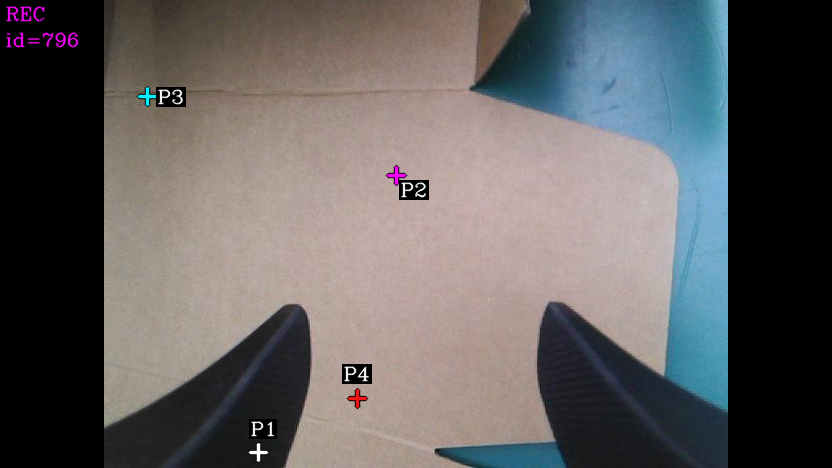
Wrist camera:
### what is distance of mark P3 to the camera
~32.8 centimetres.

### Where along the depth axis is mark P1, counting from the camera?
~8.4 centimetres.

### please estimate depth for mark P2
~26.0 centimetres.

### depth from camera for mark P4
~25.7 centimetres.

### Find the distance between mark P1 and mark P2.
~18.7 centimetres.

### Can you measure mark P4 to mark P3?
~24.3 centimetres.

